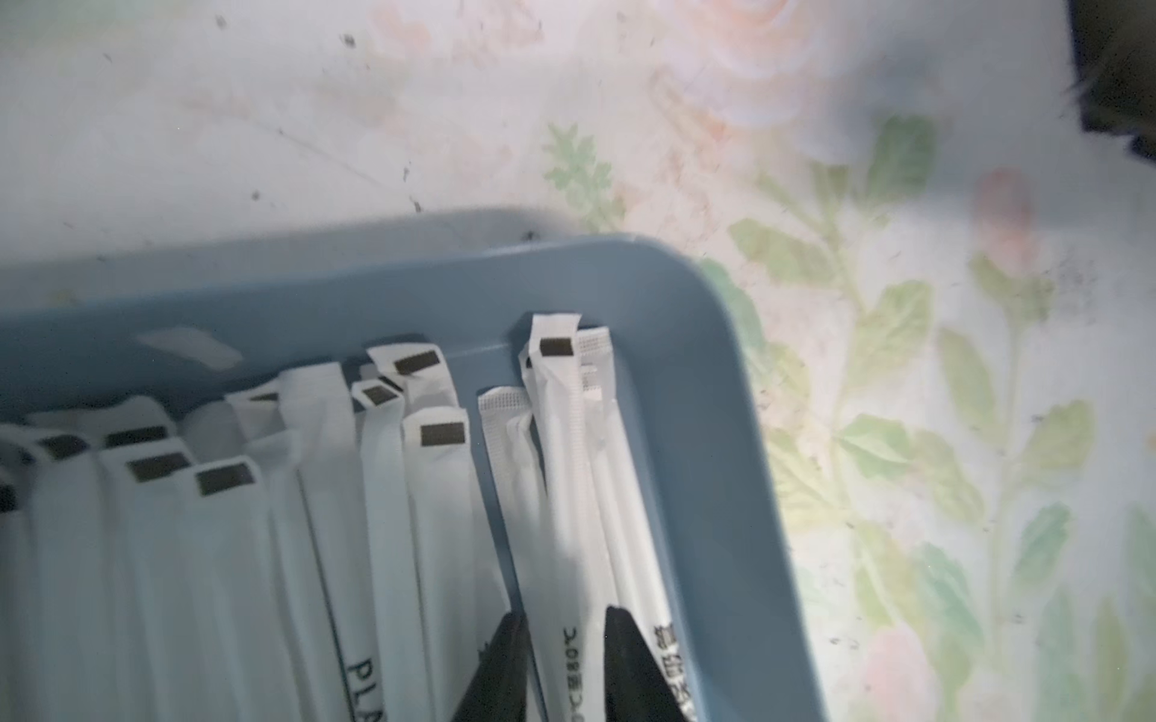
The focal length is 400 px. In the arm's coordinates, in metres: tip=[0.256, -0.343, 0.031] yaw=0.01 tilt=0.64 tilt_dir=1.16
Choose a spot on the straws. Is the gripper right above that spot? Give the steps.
Straws: pixel (563, 500)
Spot straight below the gripper: (559, 608)
Gap right in the image: about 0.001 m
Gap up in the image: about 0.024 m
Image right, in the arm's axes = (cos(yaw), sin(yaw)) = (cos(0.01), sin(0.01)) = (1.000, 0.010)
Image up, in the arm's axes = (-sin(yaw), cos(yaw)) = (-0.010, 1.000)
Move = gap right * image right + gap up * image up = 0.001 * (1.000, 0.010) + 0.024 * (-0.010, 1.000) = (0.001, 0.024) m
New position = tip + move = (0.256, -0.343) + (0.001, 0.024) = (0.257, -0.319) m
Distance to move = sqrt(0.001^2 + 0.024^2) = 0.024 m
Lined up (within 0.02 m)? 0.024 >= 0.02, so no
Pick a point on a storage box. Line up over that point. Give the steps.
Storage box: pixel (720, 438)
Spot straight below the gripper: (559, 608)
Gap right in the image: about 0.035 m
Gap up in the image: about 0.039 m
Image right, in the arm's axes = (cos(yaw), sin(yaw)) = (cos(0.01), sin(0.01)) = (1.000, 0.010)
Image up, in the arm's axes = (-sin(yaw), cos(yaw)) = (-0.010, 1.000)
Move = gap right * image right + gap up * image up = 0.035 * (1.000, 0.010) + 0.039 * (-0.010, 1.000) = (0.035, 0.039) m
New position = tip + move = (0.256, -0.343) + (0.035, 0.039) = (0.291, -0.304) m
Distance to move = sqrt(0.035^2 + 0.039^2) = 0.052 m
Already lined up (within 0.02 m)? 0.052 >= 0.02, so no
